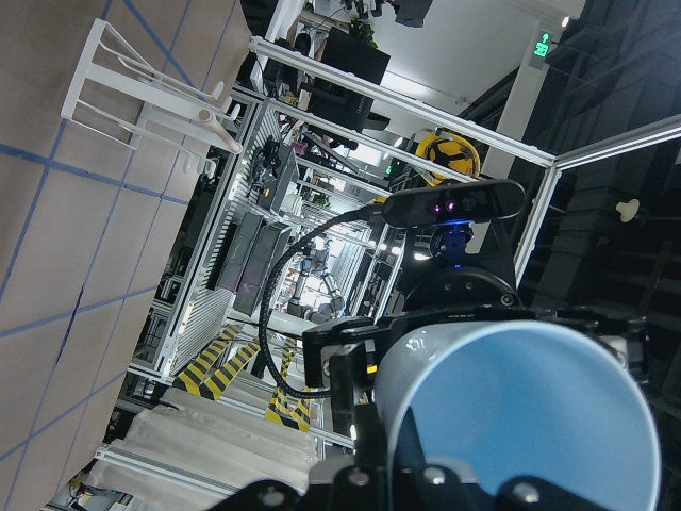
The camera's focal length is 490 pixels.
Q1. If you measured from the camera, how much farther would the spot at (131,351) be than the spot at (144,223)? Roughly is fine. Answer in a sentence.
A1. With the spot at (144,223) set to zero depth, the spot at (131,351) sits at 277 mm.

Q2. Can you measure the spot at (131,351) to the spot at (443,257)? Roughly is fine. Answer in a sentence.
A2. The segment joining the spot at (131,351) and the spot at (443,257) has a length of 1228 mm.

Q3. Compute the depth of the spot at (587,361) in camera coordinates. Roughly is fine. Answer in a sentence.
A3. The spot at (587,361) lies at roughly 153 mm from the camera.

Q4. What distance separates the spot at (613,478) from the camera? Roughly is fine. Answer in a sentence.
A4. From the viewpoint of this photo, the spot at (613,478) is 150 mm away.

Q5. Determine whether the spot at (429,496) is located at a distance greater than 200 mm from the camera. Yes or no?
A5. no

